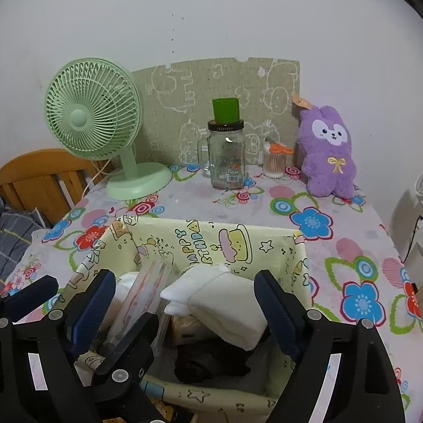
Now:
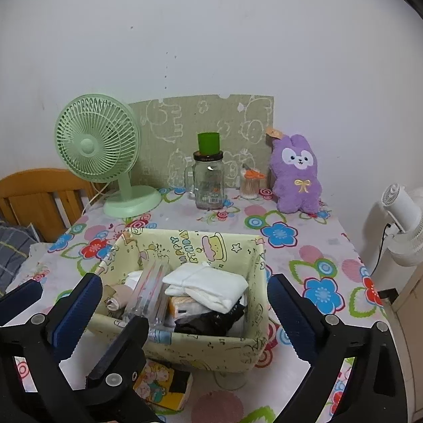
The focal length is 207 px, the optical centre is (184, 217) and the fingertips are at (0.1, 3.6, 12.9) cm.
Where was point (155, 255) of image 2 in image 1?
[155, 251]
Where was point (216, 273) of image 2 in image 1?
[236, 285]
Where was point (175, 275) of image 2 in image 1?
[178, 288]
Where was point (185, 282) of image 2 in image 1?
[192, 298]
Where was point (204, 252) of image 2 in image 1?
[221, 251]
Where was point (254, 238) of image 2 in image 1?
[291, 235]
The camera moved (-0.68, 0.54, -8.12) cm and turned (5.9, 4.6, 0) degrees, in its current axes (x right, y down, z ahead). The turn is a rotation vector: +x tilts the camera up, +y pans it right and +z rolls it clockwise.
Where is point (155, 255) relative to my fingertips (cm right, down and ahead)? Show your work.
Match in image 1: (155, 251)
Lens distortion: small
With the camera's turn undone = (155, 251) rotated by (-5.9, -4.6, 0) degrees = (137, 274)
Parallax in y = 274 - 255 = 19 px
Pixels from centre = 274 - 217 = 57 px
Depth = (focal length · move down - pixels from centre · move ahead) / parallax = (207 · 0.54 - 57 · (-8.12)) / 19 = (111.78 - (-462.84)) / 19 = 574.62 / 19 = 30.2 cm
Right of the camera = (x - centre x) · depth / focal length = (155 - 184) · 30.2 / 207 = -4.2 cm
Down from the camera = (y - centre y) · depth / focal length = (255 - 217) · 30.2 / 207 = 5.5 cm
From the fingertips = (right, down, depth) - fingertips = (-4.2, 5.5, 30.2) - (0.1, 3.6, 12.9) = (-4.3, 1.9, 17.3) cm
Would the fingertips close on that exact spot? no
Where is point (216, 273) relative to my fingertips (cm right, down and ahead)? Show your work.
Match in image 1: (236, 285)
Lens distortion: small
With the camera's turn undone = (236, 285) rotated by (-5.9, -4.6, 0) degrees = (220, 308)
Parallax in y = 308 - 273 = 35 px
Pixels from centre = 308 - 217 = 91 px
Depth = (focal length · move down - pixels from centre · move ahead) / parallax = (207 · 0.54 - 91 · (-8.12)) / 35 = (111.78 - (-738.92)) / 35 = 850.7 / 35 = 24.3 cm
Right of the camera ≈ 3.9 cm
Down from the camera ≈ 6.8 cm
From the fingertips = (right, down, depth) - fingertips = (3.9, 6.8, 24.3) - (0.1, 3.6, 12.9) = (3.8, 3.2, 11.4) cm
Would the fingertips close on that exact spot? no
